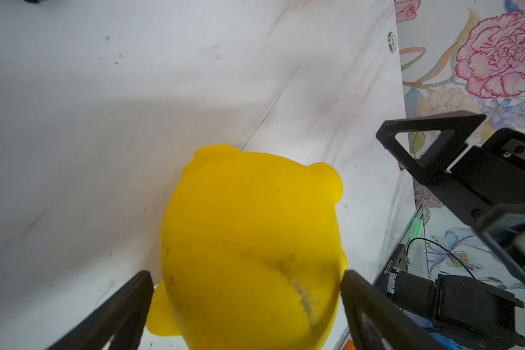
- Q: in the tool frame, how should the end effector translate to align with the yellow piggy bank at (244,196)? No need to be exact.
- left 0 cm / up 4 cm
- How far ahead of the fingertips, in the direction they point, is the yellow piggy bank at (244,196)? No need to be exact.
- 1 cm
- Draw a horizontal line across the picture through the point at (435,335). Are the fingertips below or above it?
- above
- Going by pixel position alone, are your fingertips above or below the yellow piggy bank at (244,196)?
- below
